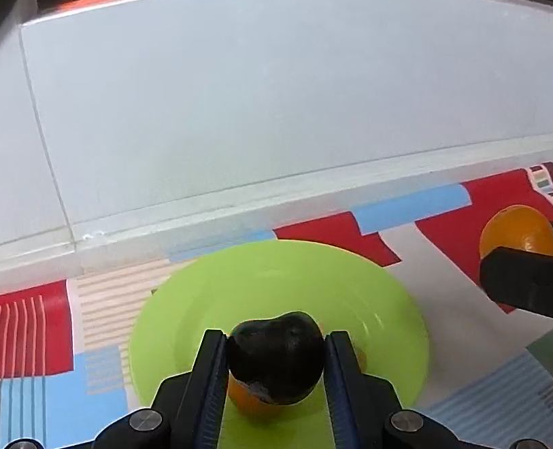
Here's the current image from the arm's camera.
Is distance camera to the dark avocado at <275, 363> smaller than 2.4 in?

No.

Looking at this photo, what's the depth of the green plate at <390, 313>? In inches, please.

I'd estimate 12.2 in.

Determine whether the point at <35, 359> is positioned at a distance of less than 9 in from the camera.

No.

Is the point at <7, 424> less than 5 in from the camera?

No.

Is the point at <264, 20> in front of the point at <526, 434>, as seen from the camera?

No.

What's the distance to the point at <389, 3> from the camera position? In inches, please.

Somewhere near 13.5 in.

